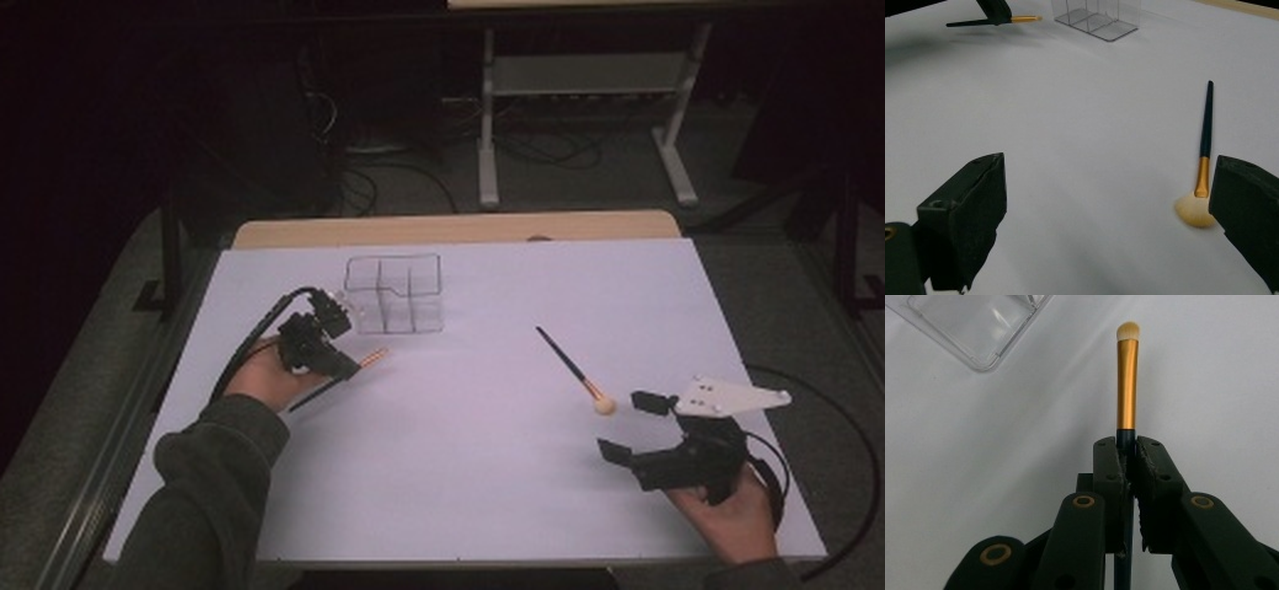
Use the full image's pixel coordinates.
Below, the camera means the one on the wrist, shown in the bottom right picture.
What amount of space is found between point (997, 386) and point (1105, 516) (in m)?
0.101

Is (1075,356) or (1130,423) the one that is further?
(1075,356)

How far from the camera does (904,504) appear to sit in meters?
0.139

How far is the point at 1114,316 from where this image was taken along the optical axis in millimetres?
138

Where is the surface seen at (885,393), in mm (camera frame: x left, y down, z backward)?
(99, -25, -143)

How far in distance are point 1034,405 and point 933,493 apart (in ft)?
0.219

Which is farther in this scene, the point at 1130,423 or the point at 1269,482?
the point at 1269,482

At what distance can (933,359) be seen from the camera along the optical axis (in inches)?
5.63

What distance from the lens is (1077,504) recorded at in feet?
0.223

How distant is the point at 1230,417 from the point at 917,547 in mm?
169

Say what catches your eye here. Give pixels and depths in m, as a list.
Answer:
- small gold-ferrule brush (1127, 379): 0.087 m

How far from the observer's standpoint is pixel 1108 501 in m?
0.073

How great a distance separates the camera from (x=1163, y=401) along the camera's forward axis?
0.439ft

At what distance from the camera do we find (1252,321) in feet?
0.437

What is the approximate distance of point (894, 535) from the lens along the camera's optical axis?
0.138 metres

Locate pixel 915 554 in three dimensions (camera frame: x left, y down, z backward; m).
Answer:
(0.081, 0.055, -0.137)

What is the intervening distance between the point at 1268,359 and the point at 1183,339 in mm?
46

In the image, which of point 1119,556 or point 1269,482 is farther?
point 1269,482
